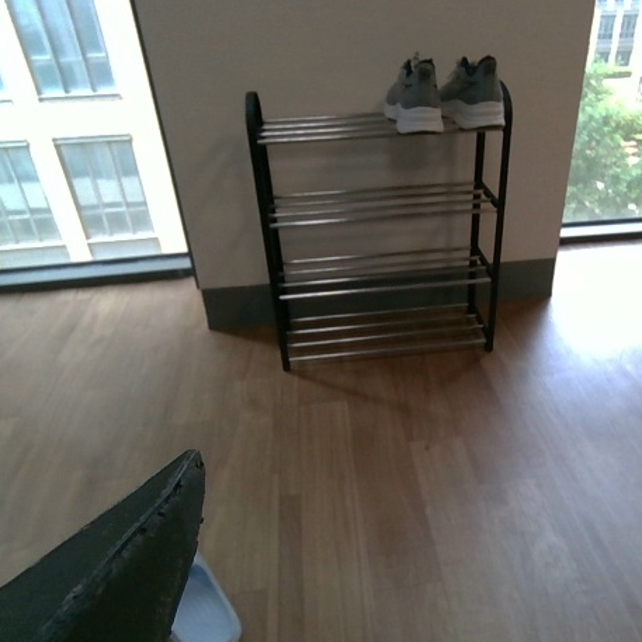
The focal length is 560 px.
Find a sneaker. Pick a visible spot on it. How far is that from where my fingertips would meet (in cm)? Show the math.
Where the fingertips would meet: pixel (435, 469), depth ≈ 10.0 cm
Sneaker: pixel (472, 92), depth ≈ 89.5 cm
Ahead = object depth - fingertip depth = 89.5 - 10.0 = 79.5 cm
Right of the fingertips ≈ 12.3 cm
Down from the fingertips ≈ -42.8 cm
Total distance = √(ahead² + right² + down²) = √(79.5² + 12.3² + (-42.8)²) = 91.1 cm
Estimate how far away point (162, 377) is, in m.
1.050
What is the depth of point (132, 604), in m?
0.076
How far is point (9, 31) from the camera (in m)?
1.240
